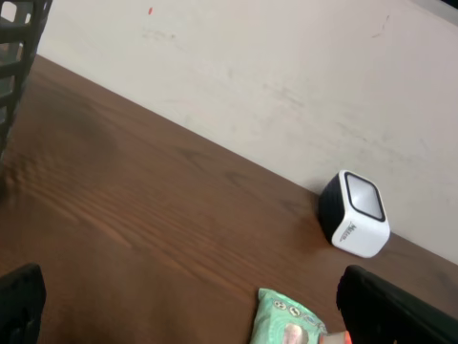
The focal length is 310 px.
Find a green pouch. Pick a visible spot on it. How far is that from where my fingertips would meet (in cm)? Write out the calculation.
Where the fingertips would meet: at (186, 282), depth ≈ 9.5 cm
Green pouch: at (287, 325), depth ≈ 28.4 cm
Ahead = object depth - fingertip depth = 28.4 - 9.5 = 18.9 cm
Right of the fingertips ≈ 9.2 cm
Down from the fingertips ≈ 10.7 cm
Total distance = sqrt(ahead^2 + right^2 + down^2) = sqrt(18.9^2 + 9.2^2 + 10.7^2) = 23.6 cm
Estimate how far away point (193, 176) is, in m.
0.480
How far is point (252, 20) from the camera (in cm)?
51.2
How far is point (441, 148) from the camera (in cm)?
54.9
